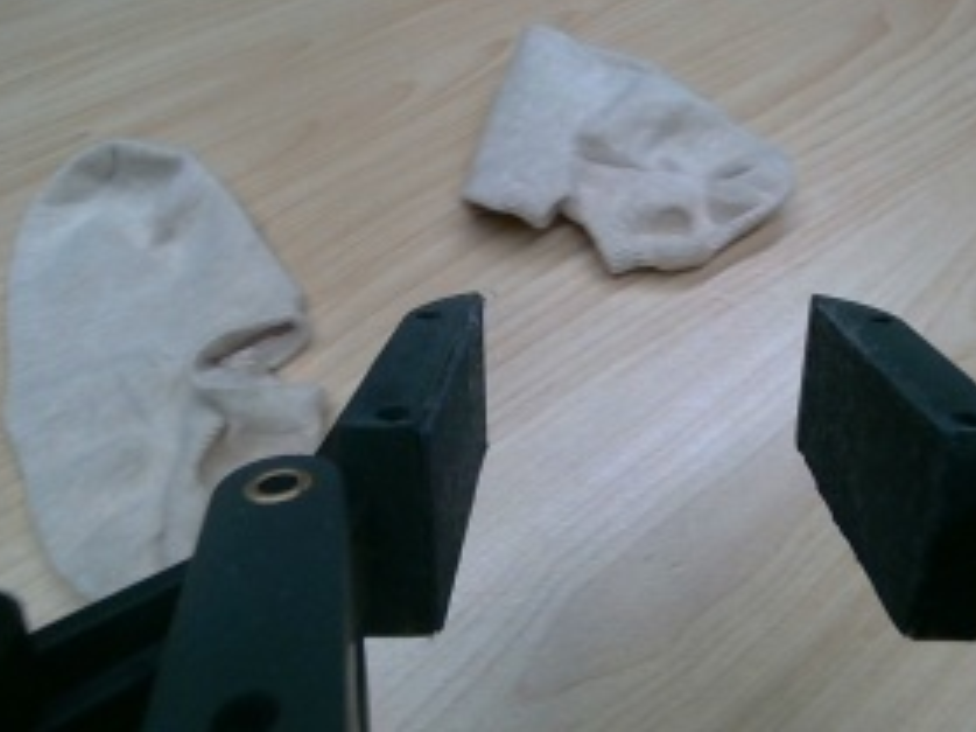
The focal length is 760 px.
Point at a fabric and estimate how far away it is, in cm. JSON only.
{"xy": [159, 327], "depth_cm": 22.9}
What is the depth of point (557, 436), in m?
0.199
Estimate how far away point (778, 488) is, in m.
0.186
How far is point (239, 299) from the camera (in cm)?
23.3
